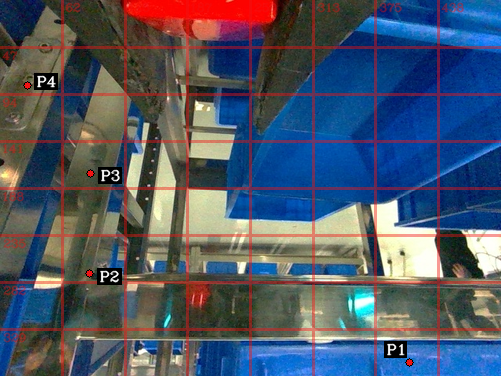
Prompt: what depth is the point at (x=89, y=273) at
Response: ~221 mm

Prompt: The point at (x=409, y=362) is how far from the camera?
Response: ~272 mm

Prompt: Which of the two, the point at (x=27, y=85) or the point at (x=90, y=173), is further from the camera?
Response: the point at (x=27, y=85)

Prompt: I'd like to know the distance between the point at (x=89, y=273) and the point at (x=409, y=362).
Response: ~275 mm

